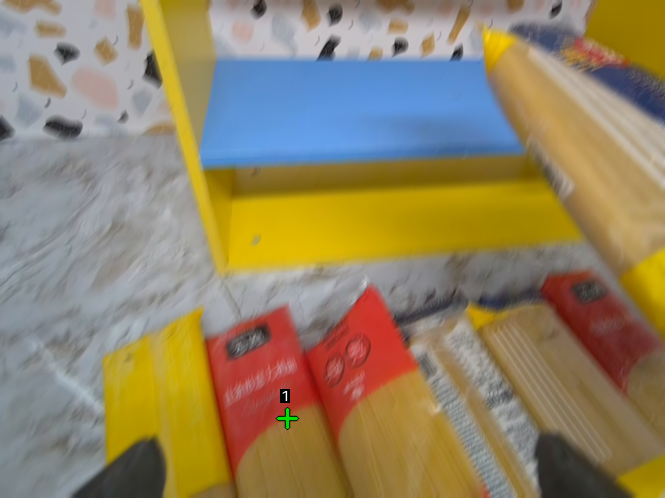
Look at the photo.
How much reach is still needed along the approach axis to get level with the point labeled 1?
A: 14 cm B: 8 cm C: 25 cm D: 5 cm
A: 14 cm
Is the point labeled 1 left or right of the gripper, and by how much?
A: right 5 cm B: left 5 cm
B: left 5 cm
